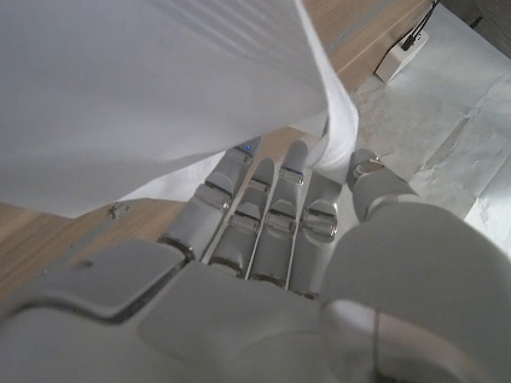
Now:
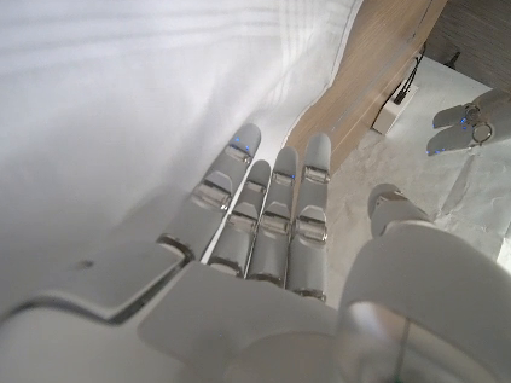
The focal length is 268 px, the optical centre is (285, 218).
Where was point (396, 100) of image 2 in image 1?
[404, 46]
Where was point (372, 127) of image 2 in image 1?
[375, 72]
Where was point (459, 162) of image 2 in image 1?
[453, 122]
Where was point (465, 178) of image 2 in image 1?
[455, 138]
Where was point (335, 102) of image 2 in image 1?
[335, 9]
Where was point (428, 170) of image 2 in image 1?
[421, 125]
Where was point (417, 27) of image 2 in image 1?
out of view
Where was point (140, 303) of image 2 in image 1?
on the gripper
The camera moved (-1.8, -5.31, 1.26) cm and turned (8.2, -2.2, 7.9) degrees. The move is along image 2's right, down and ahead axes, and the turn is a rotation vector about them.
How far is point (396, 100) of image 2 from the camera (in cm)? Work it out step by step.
In image 1: (404, 46)
Lens distortion: small, but non-square pixels can throw off triangulation
Depth: about 69.6 cm
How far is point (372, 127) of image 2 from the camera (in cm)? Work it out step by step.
In image 1: (375, 72)
Lens distortion: small, but non-square pixels can throw off triangulation
Depth: about 74.3 cm
